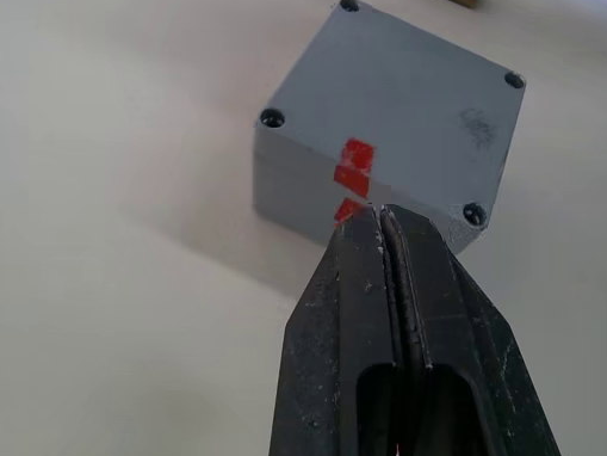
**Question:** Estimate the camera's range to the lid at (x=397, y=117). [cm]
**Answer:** 15.2

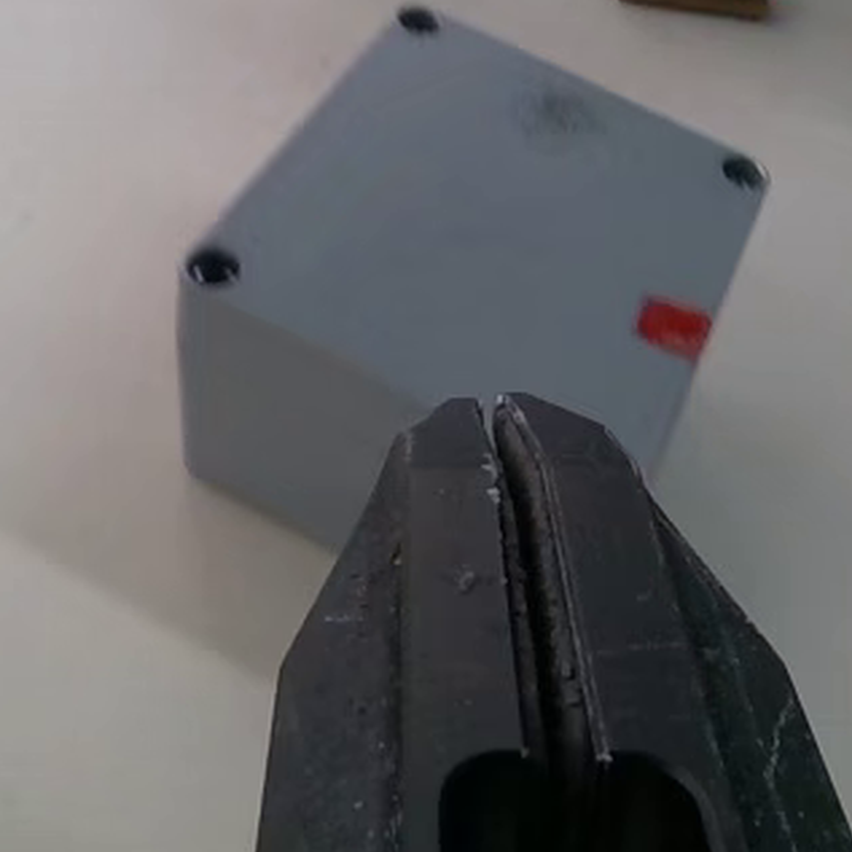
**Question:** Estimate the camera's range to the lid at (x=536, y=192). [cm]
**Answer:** 16.9

